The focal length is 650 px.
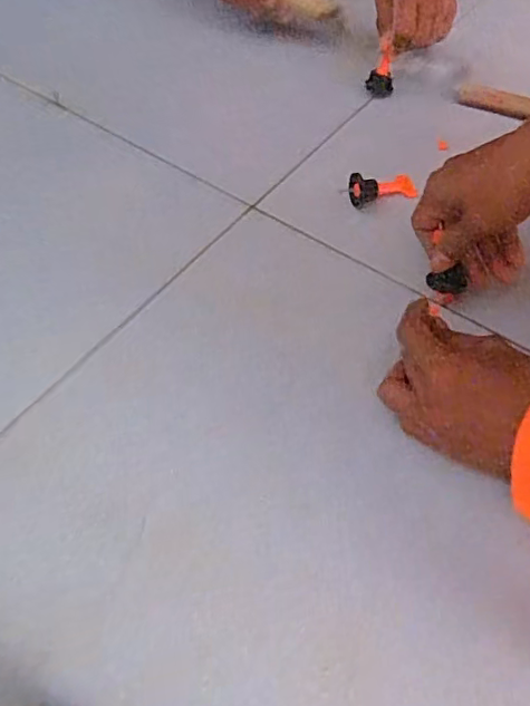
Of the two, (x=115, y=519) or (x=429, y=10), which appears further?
(x=429, y=10)

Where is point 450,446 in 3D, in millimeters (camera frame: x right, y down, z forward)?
(130, 60, 459)

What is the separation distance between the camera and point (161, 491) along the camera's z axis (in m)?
0.489

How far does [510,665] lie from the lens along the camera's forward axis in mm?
401

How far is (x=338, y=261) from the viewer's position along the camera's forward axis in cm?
56.7

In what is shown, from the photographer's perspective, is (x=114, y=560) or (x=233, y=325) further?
(x=233, y=325)

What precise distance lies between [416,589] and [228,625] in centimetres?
11.4

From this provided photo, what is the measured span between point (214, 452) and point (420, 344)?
0.163 m

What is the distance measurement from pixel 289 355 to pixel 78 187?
0.955ft

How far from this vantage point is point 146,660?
435 mm

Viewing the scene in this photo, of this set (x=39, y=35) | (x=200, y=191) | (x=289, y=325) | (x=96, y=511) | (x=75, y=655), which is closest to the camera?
(x=75, y=655)

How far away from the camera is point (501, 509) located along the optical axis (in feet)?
1.462

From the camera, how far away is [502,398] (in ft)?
1.415

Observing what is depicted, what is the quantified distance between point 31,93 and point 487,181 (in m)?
0.570

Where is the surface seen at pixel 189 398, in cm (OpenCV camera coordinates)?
(-5.0, 2.6, 52.2)

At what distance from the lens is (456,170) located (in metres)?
0.451

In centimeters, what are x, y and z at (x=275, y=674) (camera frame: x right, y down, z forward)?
(1.3, 17.0, 42.5)

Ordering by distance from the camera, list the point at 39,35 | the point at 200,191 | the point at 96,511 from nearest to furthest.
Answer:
the point at 96,511 → the point at 200,191 → the point at 39,35

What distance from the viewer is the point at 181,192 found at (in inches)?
25.67

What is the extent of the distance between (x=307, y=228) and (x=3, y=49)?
0.509 meters

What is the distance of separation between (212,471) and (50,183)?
1.152ft

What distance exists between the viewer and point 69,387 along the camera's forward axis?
0.535m

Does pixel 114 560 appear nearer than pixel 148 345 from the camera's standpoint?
Yes
